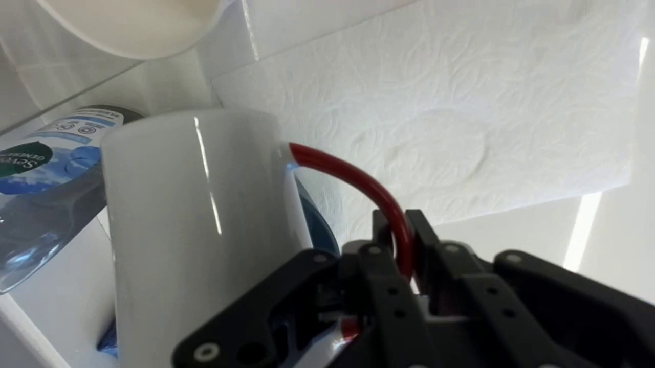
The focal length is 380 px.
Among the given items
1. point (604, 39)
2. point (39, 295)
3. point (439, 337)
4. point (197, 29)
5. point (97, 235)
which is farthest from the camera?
point (97, 235)

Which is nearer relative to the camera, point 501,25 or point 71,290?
point 501,25

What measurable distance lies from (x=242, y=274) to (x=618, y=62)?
27.2 centimetres

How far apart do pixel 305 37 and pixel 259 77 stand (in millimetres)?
45

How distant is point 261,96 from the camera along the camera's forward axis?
0.282m

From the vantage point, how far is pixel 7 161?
221mm

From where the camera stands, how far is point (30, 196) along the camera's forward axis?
210 mm

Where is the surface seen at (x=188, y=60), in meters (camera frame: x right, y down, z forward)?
(-0.103, -0.092, 0.275)

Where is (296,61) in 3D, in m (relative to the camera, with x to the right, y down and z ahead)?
(-0.024, -0.089, 0.267)

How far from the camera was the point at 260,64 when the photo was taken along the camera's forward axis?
0.271m

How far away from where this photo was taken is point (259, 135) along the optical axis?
143mm

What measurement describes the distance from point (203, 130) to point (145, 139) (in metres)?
0.020

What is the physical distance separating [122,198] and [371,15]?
19.3 cm

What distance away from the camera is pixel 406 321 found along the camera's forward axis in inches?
3.39

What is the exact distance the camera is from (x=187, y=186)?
4.99 inches

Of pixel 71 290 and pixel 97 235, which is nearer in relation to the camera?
pixel 71 290

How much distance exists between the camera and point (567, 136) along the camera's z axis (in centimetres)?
27.5

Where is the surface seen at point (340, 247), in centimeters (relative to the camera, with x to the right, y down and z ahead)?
(0.9, 5.7, 35.1)

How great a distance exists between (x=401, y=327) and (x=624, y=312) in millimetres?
60

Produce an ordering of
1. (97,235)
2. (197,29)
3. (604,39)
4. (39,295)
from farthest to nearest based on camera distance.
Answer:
(97,235) > (39,295) > (604,39) > (197,29)

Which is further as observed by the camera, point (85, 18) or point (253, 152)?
point (85, 18)

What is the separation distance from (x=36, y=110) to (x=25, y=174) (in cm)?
12.9

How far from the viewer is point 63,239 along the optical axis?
0.221 meters
